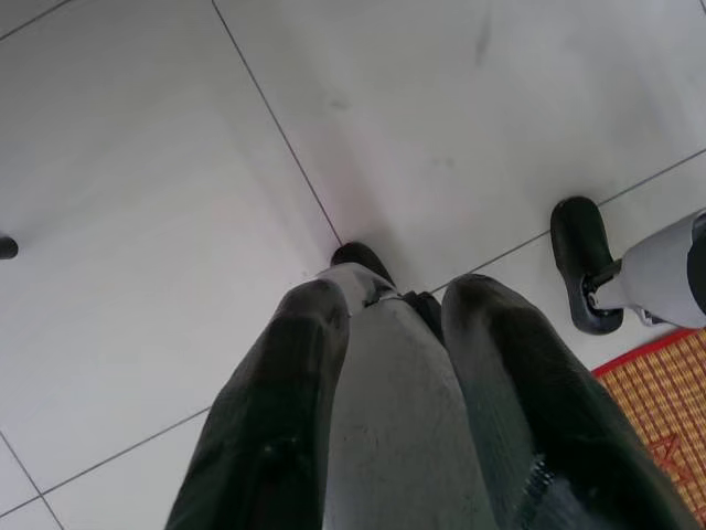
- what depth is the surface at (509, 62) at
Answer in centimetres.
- 61.3 centimetres.
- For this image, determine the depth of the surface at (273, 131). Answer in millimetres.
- 615 millimetres.
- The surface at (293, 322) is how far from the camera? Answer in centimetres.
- 7.5 centimetres.
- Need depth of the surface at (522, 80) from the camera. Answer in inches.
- 24.2 inches.
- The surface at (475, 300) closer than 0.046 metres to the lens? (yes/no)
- No.
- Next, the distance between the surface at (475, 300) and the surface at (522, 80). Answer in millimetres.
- 622 millimetres.
